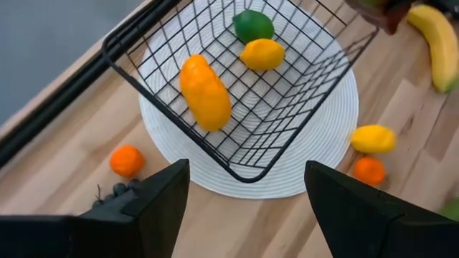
in the picture, is the green fruit @ (252, 26) down or up relative to the mango?
up
Where the green fruit @ (252, 26) currently is, that's where the lemon @ (262, 53) should go; what's the move in the camera's left/right, up/down and forward/back directions?
left 1.2 cm; up 5.0 cm; forward 1.8 cm
Does the mango have a width above 10 cm? (Y/N)
N
